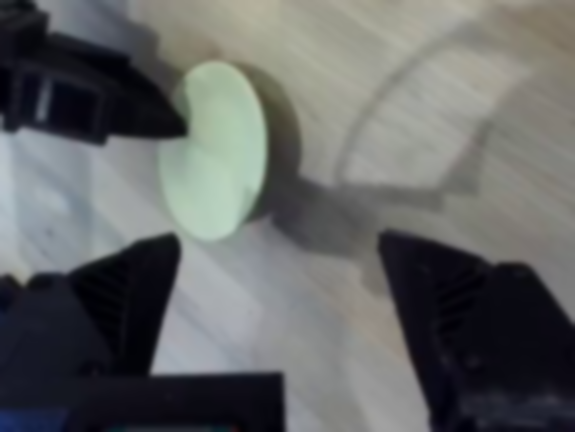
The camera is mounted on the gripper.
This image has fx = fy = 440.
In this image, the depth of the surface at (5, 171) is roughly 16.5 inches.
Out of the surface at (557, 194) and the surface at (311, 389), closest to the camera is the surface at (557, 194).
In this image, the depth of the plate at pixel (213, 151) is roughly 11.5 inches.
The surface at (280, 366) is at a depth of 13.4 inches.
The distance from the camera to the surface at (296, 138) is 11.2 inches.
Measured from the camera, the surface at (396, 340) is 11.5 inches away.
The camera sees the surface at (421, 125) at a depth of 9.9 inches.
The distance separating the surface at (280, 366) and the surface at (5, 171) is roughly 12.8 inches.
